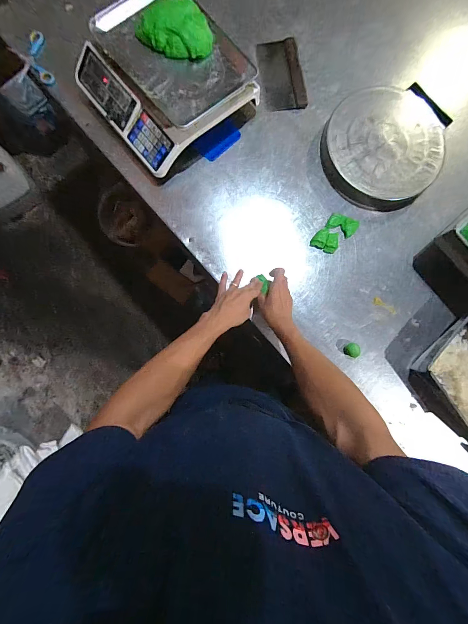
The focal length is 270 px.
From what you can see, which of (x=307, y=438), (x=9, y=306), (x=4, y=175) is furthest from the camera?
(x=9, y=306)

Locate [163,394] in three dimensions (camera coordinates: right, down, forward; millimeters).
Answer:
(-103, 121, 404)

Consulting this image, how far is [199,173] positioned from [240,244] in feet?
0.694

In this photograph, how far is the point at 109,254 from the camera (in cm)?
147.5

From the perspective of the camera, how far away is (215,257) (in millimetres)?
689

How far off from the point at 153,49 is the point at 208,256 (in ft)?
1.521

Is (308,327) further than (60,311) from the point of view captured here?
No

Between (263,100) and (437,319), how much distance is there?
2.363 ft

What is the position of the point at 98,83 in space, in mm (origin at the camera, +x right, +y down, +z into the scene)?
(-315, -531, 640)

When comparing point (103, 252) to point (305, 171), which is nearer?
point (305, 171)

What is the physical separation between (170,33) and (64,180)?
113.7cm

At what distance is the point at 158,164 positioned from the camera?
651 mm

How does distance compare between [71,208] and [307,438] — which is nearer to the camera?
[307,438]

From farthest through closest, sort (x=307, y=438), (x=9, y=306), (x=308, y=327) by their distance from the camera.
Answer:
(x=9, y=306) > (x=308, y=327) > (x=307, y=438)

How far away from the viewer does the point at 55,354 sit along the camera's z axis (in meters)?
1.409

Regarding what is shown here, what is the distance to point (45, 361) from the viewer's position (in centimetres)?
138.2

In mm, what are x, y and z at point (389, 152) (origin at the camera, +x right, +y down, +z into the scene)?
(398, -407, 698)

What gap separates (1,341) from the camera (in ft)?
4.450

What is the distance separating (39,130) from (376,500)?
1786 millimetres

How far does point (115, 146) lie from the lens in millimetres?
692

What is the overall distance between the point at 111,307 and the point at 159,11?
48.23 inches

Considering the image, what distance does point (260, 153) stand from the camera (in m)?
0.725

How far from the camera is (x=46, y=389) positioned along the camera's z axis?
1.368 metres
